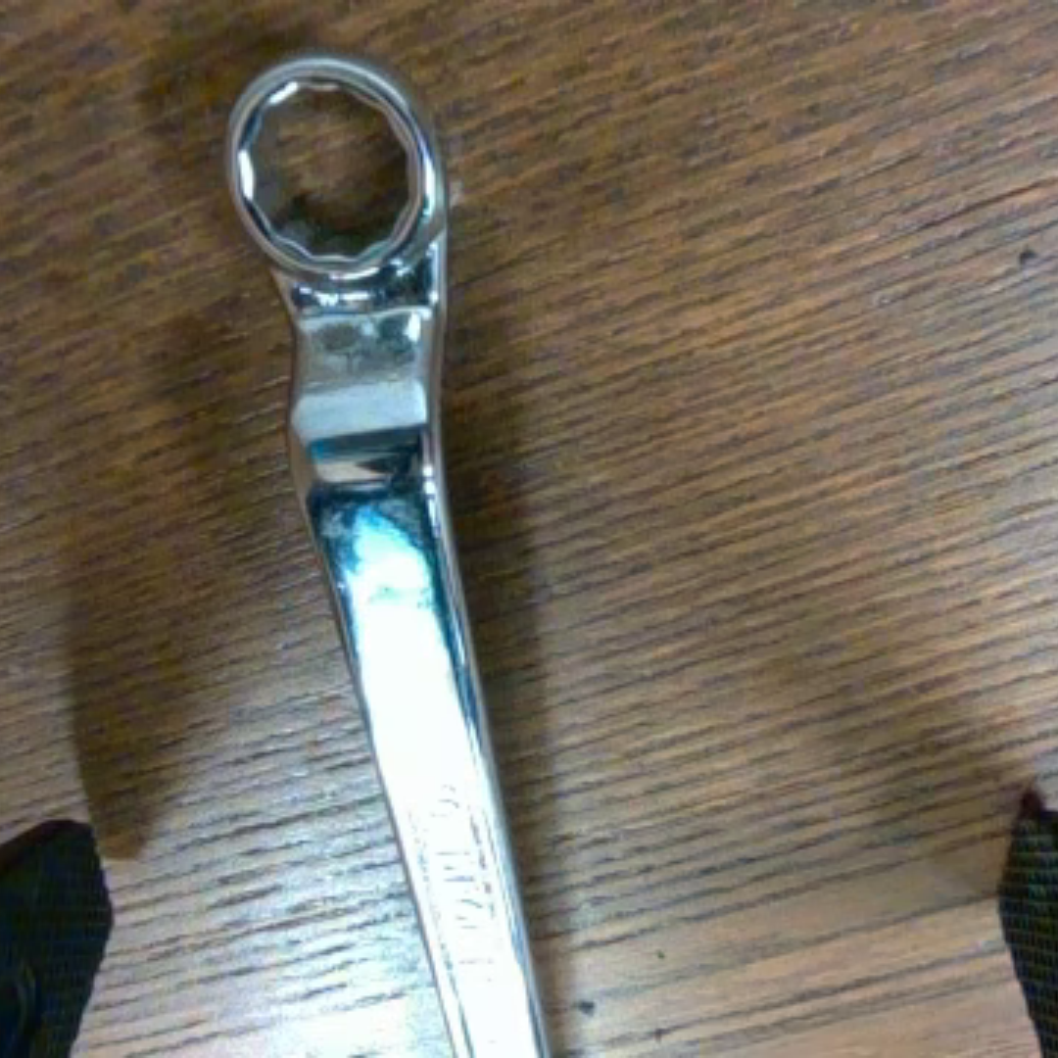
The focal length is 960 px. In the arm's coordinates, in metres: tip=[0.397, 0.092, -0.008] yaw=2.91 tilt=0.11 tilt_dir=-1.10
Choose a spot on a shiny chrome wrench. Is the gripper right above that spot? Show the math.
Shiny chrome wrench: pixel (365, 295)
Spot straight below the gripper: (554, 835)
Gap right in the image ≈ -0.015 m
Gap up in the image ≈ 0.056 m
Image right, in the arm's axes = (cos(yaw), sin(yaw)) = (cos(2.91), sin(2.91)) = (-0.973, 0.230)
Image up, in the arm's axes = (-sin(yaw), cos(yaw)) = (-0.230, -0.973)
Move = gap right × image right + gap up × image up = -0.015 × (-0.973, 0.230) + 0.056 × (-0.230, -0.973) = (0.002, -0.058) m
Target = tip + move = (0.397, 0.092) + (0.002, -0.058) = (0.399, 0.034) m
Distance to move = √(0.002² + (-0.058)²) = 0.058 m
Lined up (within 0.02 m)? 0.058 ≥ 0.02, so no
